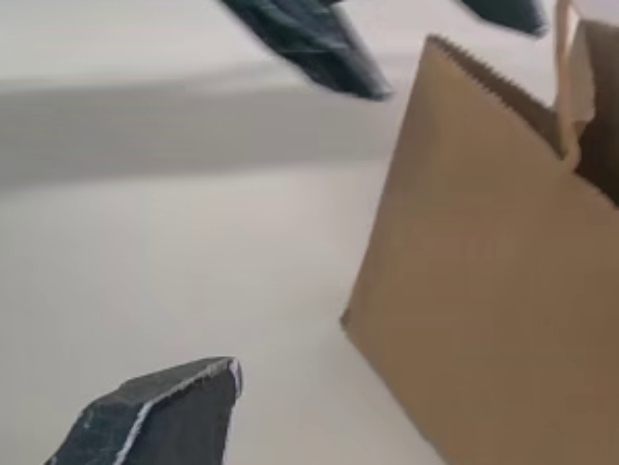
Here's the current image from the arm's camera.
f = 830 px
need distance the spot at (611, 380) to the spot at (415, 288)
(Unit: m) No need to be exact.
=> ~0.09 m
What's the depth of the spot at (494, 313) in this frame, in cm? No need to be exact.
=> ~26 cm
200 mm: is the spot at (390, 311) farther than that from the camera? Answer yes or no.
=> Yes
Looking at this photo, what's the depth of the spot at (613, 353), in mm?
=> ~216 mm
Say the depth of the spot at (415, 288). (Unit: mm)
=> ~293 mm
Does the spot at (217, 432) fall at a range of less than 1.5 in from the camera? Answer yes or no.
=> No
